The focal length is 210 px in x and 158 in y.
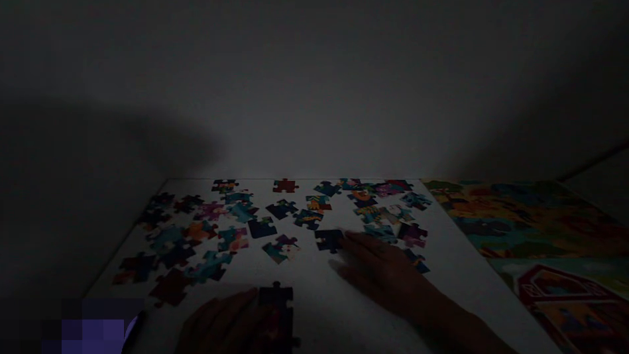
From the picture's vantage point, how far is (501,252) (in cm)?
36.5

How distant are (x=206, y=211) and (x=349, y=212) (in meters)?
0.270

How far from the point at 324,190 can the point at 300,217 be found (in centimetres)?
10.6

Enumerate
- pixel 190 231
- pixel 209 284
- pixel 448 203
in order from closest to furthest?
1. pixel 209 284
2. pixel 190 231
3. pixel 448 203

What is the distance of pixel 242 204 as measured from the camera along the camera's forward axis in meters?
0.387

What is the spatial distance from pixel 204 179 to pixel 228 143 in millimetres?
121

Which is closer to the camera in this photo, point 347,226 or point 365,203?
point 347,226

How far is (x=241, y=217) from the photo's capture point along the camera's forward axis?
363 mm

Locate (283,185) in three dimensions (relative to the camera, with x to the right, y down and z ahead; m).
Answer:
(-0.069, 0.023, 0.446)

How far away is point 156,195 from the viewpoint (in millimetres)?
388

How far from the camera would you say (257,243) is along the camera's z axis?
0.321 m

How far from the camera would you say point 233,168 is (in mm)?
447

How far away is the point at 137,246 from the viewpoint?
0.292 meters

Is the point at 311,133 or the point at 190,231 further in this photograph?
the point at 311,133

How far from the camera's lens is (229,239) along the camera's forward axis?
1.058 ft

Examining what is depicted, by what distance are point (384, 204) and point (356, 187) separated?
0.240 feet

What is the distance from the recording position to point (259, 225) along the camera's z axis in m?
0.352

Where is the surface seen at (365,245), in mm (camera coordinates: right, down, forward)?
(73, 133, 305)

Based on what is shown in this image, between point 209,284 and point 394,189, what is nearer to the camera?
point 209,284

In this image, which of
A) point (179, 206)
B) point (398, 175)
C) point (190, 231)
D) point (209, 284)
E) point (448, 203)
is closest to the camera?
point (209, 284)

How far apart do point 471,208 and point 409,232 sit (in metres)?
0.168

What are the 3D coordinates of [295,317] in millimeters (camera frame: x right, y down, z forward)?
(-23, 230, 243)

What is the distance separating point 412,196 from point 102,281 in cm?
55.8
